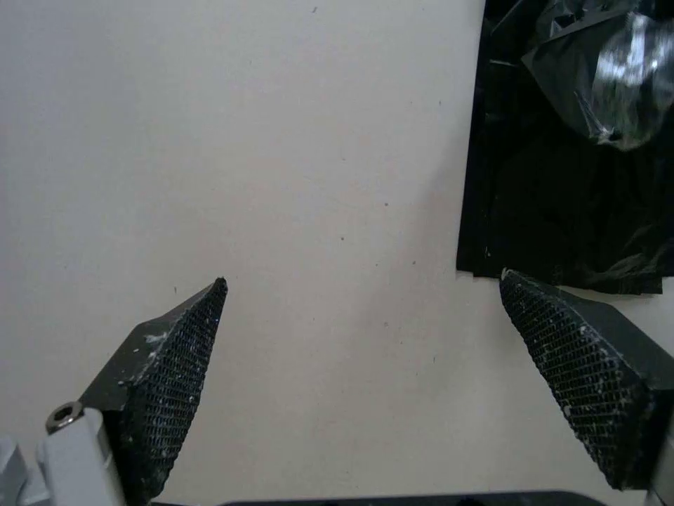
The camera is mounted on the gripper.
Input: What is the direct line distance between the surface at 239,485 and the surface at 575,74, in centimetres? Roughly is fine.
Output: 63 cm
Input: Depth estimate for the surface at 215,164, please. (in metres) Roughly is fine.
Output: 0.51 m
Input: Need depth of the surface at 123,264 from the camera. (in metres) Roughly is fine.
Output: 0.54 m
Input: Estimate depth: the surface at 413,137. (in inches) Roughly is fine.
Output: 19 in
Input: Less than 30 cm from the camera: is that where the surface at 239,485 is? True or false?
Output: False
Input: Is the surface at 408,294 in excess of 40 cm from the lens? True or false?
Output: True
